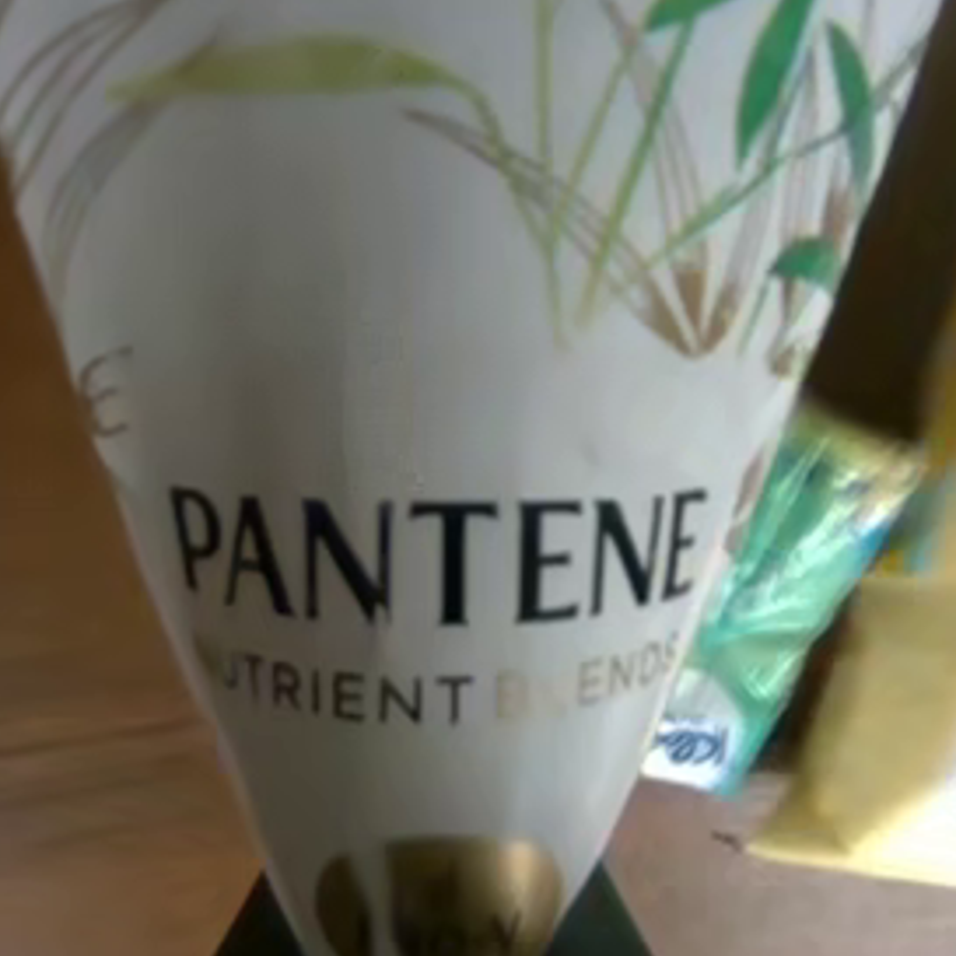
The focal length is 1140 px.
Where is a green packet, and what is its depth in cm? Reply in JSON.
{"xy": [842, 470], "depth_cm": 17.5}
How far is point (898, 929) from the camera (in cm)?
25.7
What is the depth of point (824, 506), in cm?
17.7
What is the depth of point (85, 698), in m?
0.21
